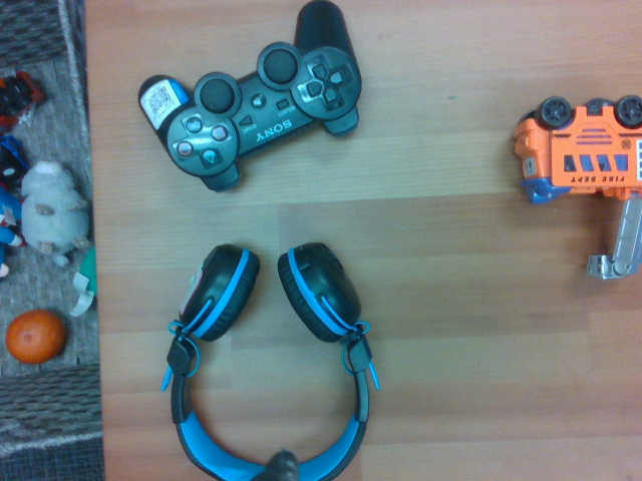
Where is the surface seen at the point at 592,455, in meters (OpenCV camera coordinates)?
(0.184, 0.145, 0.417)

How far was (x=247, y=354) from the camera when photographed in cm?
42.8

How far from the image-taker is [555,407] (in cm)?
41.9

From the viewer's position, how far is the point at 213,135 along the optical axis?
384 millimetres

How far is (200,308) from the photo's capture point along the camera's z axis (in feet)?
1.23

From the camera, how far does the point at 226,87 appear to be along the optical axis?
0.38 meters

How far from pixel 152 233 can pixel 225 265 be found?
0.09 meters

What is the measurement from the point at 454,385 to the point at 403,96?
8.09 inches

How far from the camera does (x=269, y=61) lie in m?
0.38

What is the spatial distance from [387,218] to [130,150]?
19.2 cm

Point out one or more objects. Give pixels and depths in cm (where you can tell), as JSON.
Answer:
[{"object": "orange ball", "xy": [35, 337]}, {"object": "orange toy fire truck", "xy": [582, 155], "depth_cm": 38.6}, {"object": "black Sony gamepad", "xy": [256, 105], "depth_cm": 38.3}, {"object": "basket", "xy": [41, 421]}]

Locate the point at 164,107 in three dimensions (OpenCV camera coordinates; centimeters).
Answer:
(-10.0, -8.6, 38.9)

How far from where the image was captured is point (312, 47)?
390 millimetres

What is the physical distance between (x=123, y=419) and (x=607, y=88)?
1.342ft

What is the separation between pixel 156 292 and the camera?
433 millimetres
